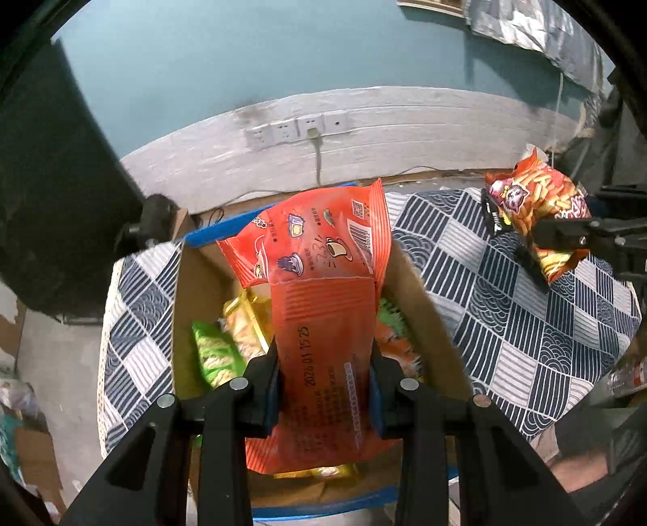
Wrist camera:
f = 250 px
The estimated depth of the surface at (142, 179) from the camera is 725 millimeters.
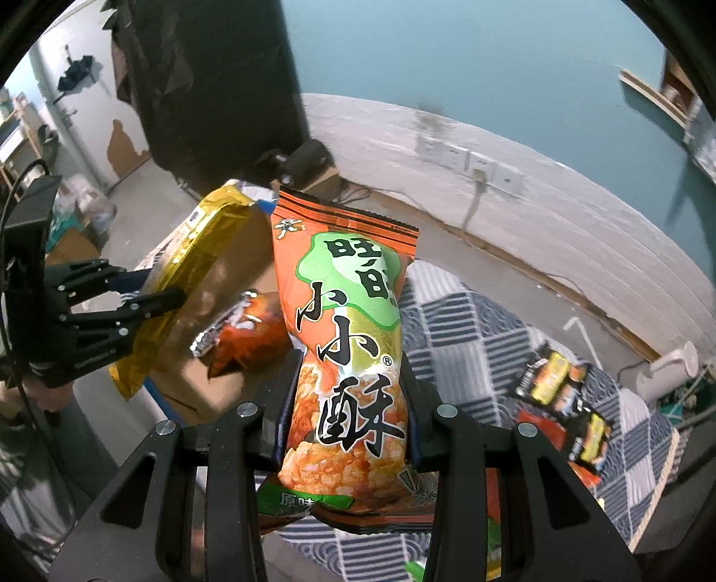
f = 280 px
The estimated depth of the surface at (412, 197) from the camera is 943 millimeters.
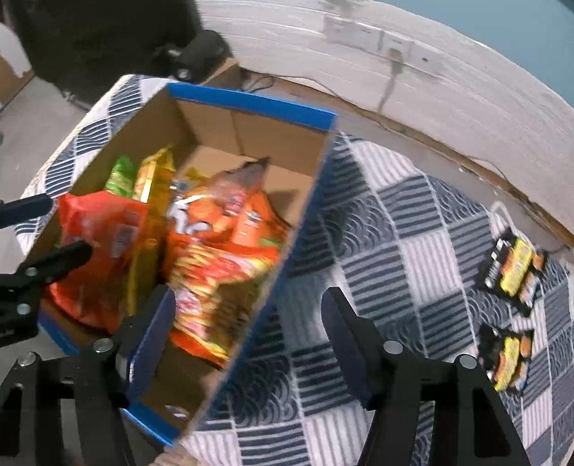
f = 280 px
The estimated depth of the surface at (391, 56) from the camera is 616 millimeters.
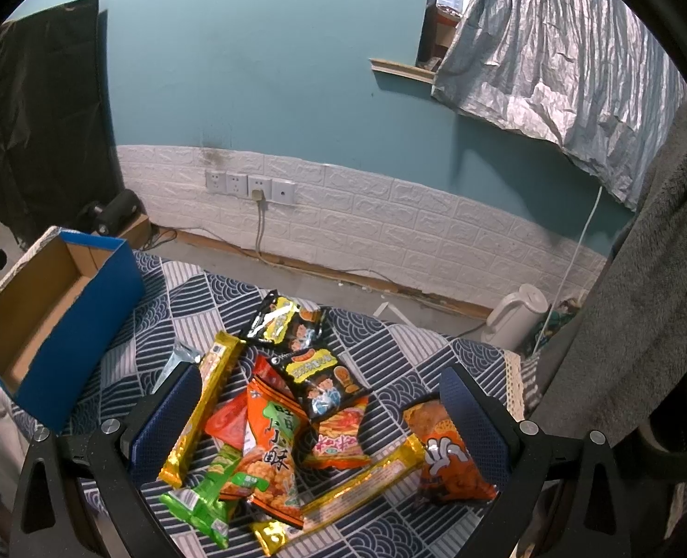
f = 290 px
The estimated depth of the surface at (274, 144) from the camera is 762 millimeters.
